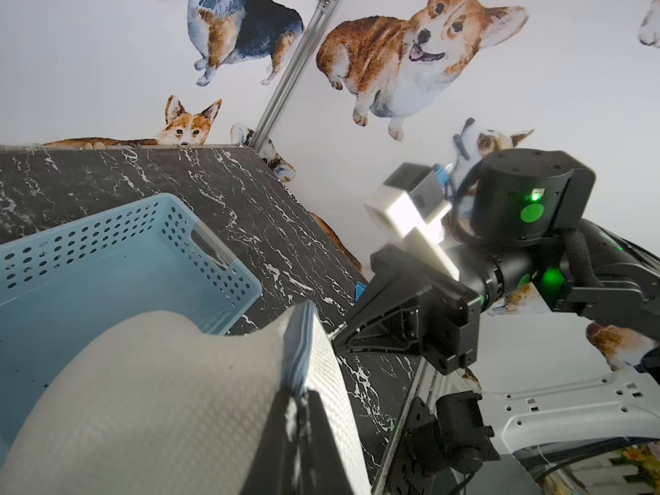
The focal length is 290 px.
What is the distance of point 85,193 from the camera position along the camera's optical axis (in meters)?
0.42

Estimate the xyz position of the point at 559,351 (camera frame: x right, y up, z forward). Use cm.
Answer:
(48.2, -20.5, 67.7)

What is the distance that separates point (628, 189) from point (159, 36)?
33.69 inches

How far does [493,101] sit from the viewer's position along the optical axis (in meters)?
0.61

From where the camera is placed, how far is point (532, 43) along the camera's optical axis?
1.856 feet

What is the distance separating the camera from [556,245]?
11.12 inches

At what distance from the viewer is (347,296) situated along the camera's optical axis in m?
0.69

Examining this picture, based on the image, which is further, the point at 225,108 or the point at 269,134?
the point at 269,134

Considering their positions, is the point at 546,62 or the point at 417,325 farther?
the point at 546,62

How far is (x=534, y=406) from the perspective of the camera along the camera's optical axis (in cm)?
45.4

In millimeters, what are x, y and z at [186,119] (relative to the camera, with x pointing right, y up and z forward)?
(-336, 279, 637)

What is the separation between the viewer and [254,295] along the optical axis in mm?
425

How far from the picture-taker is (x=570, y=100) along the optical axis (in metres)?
0.56

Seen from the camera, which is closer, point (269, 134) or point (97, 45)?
point (97, 45)

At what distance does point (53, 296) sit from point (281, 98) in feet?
2.27

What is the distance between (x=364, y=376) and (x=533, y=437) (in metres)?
0.25

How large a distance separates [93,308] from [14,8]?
366 mm

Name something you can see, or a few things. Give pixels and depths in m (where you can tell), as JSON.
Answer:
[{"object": "perforated blue basket", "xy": [28, 303], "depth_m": 0.291}, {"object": "bag", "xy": [162, 392]}]
